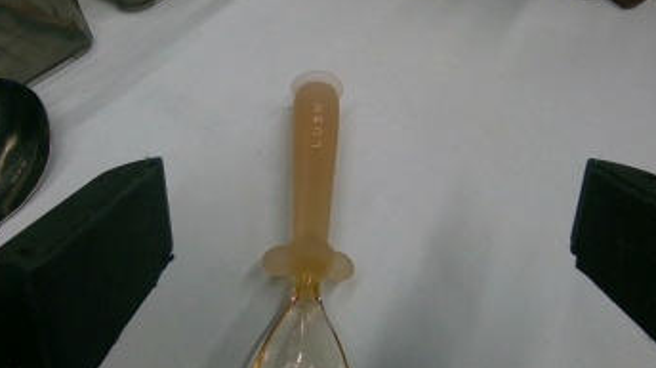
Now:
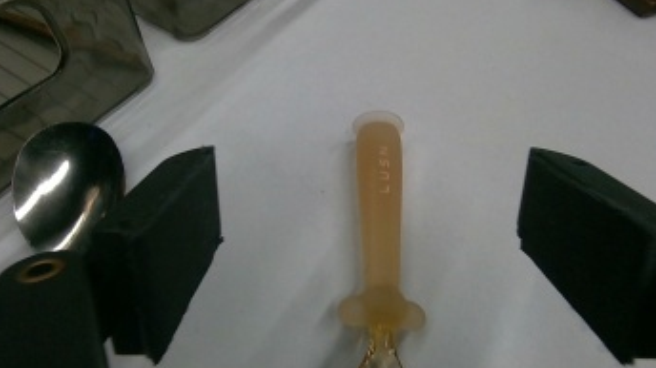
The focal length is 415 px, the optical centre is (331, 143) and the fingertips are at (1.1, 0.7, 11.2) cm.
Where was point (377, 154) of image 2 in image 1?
[312, 111]
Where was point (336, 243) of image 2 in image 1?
[270, 200]
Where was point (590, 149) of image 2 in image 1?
[530, 115]
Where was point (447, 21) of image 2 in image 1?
out of view
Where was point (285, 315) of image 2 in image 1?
[210, 269]
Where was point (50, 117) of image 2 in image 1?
out of view
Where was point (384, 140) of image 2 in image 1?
[320, 98]
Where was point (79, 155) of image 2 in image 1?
[1, 113]
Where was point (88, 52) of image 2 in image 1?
[13, 11]
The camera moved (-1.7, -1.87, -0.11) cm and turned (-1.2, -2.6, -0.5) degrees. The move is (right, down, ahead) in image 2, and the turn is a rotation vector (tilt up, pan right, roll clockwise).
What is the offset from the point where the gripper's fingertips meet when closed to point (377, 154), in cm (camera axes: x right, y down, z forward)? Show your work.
In image 1: (312, 111)
Lens distortion: small
With the camera's turn undone = (312, 111) rotated by (1.2, 2.6, 0.5) degrees = (331, 102)
Parallax in y = 102 − 154 = -52 px
Pixels from centre = 102 − 143 = -41 px
Depth = (focal length × move down − pixels from centre × move ahead) ÷ parallax = (415 × (-1.87) − (-41) × (-0.11)) ÷ (-52) = (-776.05 − 4.51) ÷ (-52) = -780.56 ÷ (-52) = 15.0 cm
Right of the camera = (x − centre x) × depth ÷ focal length = (377 − 331) × 15.0 ÷ 415 = 1.7 cm
Down from the camera = (y − centre y) × depth ÷ focal length = (154 − 143) × 15.0 ÷ 415 = 0.4 cm
From the fingertips = (right, down, depth) − fingertips = (1.7, 0.4, 15.0) − (1.1, 0.7, 11.2) = (0.6, -0.3, 3.8) cm
Between the fingers? no
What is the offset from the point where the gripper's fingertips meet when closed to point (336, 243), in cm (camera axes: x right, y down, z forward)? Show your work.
In image 1: (270, 200)
Lens distortion: small
With the camera's turn undone = (270, 200) rotated by (1.2, 2.6, 0.5) degrees = (289, 190)
Parallax in y = 190 − 243 = -53 px
Pixels from centre = 190 − 143 = 47 px
Depth = (focal length × move down − pixels from centre × move ahead) ÷ parallax = (415 × (-1.87) − 47 × (-0.11)) ÷ (-53) = (-776.05 − (-5.17)) ÷ (-53) = -770.88 ÷ (-53) = 14.5 cm
Right of the camera = (x − centre x) × depth ÷ focal length = (336 − 331) × 14.5 ÷ 415 = 0.2 cm
Down from the camera = (y − centre y) × depth ÷ focal length = (243 − 143) × 14.5 ÷ 415 = 3.5 cm
From the fingertips = (right, down, depth) − fingertips = (0.2, 3.5, 14.5) − (1.1, 0.7, 11.2) = (-0.9, 2.8, 3.3) cm
Between the fingers? no
